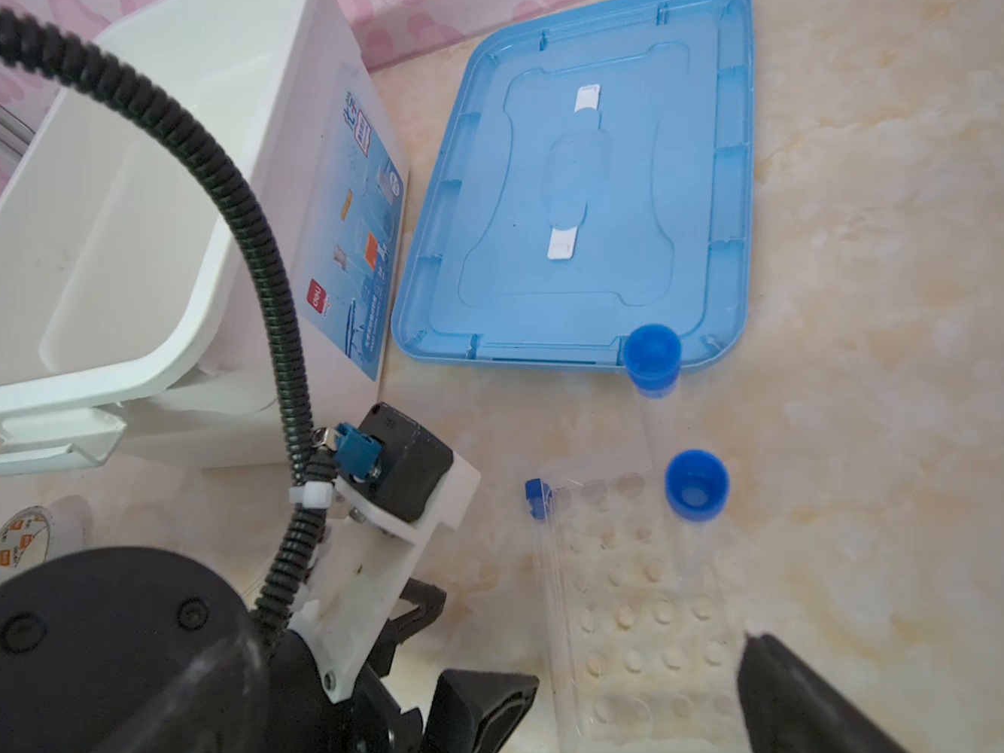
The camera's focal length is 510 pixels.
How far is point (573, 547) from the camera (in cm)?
28.8
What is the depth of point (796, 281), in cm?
30.5
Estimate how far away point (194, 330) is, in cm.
20.9
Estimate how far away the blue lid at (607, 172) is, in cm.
40.4
